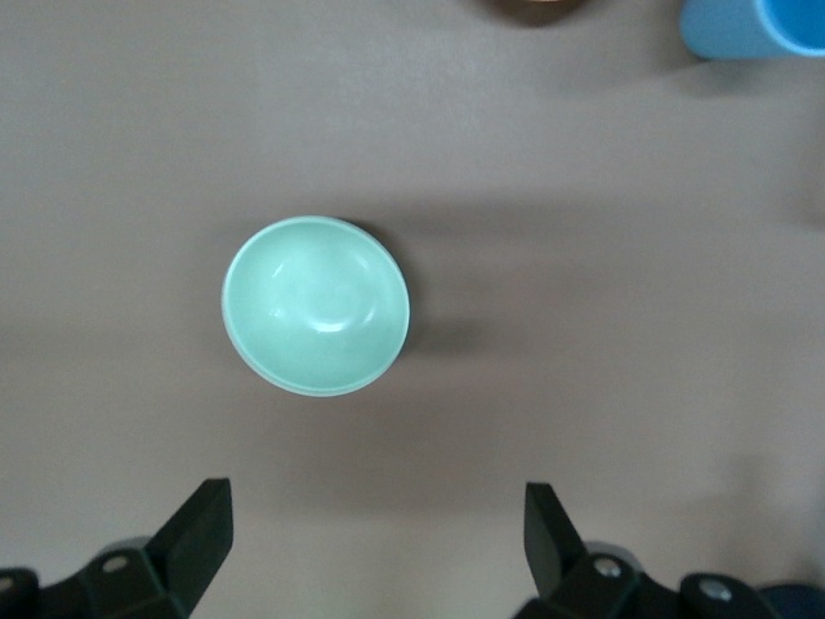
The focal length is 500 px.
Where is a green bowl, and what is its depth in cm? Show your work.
Position in the image: (316, 299)
Edges: (222, 306), (409, 306)
Span in pixels = 409 − 222 = 187 px
Real span ≈ 13.7 cm
Depth = focal length × real span ÷ span in pixels = 500 × 13.7 ÷ 187 = 36.6 cm
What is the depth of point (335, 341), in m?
0.41
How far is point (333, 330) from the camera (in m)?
0.41
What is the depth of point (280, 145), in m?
0.37
